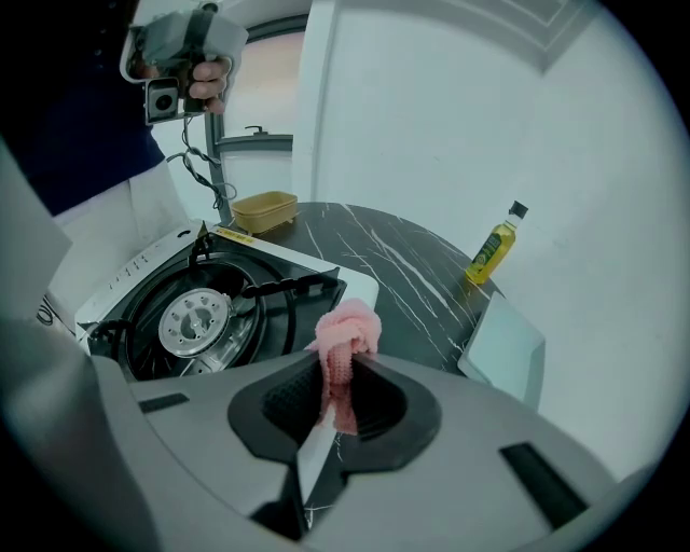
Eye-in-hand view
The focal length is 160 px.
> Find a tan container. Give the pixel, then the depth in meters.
(265, 210), 0.338 meters
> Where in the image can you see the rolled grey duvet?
No rolled grey duvet in this image.
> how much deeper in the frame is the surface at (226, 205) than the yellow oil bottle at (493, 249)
0.992 meters.
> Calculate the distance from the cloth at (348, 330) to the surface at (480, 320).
0.281 meters.
